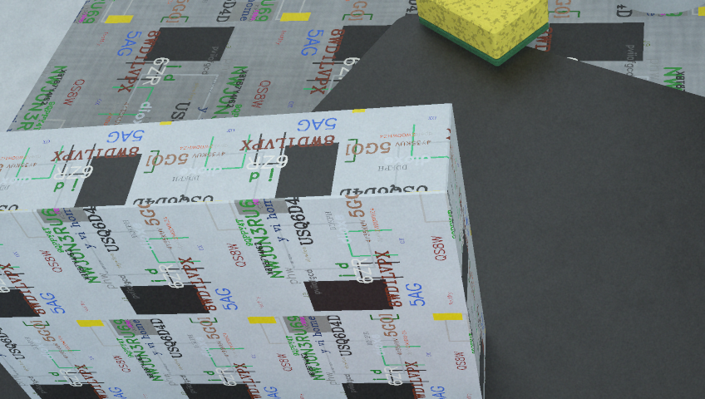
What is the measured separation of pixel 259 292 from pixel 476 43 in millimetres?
325

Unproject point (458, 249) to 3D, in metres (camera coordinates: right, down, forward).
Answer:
(0.047, 0.022, 0.420)

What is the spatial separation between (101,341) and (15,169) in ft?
0.360

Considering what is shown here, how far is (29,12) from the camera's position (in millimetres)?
2330

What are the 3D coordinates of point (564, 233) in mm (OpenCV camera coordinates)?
(131, 21, 589)

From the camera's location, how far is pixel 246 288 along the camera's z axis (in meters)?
0.452

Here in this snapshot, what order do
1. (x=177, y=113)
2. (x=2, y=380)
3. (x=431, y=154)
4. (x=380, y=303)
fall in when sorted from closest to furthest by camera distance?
(x=431, y=154)
(x=380, y=303)
(x=2, y=380)
(x=177, y=113)

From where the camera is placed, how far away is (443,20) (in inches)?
28.33

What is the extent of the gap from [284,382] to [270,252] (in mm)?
116

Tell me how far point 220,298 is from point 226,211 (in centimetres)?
6.8

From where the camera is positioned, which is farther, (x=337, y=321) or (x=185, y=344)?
(x=185, y=344)

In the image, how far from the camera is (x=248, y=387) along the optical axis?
52.5 centimetres

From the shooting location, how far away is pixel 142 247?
43.6 centimetres

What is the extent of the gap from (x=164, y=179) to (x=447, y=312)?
0.476 ft

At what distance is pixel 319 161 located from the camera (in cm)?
41.0

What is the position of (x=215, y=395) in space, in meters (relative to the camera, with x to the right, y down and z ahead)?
(-0.077, 0.110, 0.536)

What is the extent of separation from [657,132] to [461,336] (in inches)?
9.77

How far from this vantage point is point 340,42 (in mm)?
756

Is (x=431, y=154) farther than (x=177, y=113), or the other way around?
(x=177, y=113)

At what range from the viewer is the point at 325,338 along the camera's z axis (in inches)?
18.85

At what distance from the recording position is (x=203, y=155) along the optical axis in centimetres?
42.6

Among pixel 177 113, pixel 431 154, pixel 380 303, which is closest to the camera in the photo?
pixel 431 154
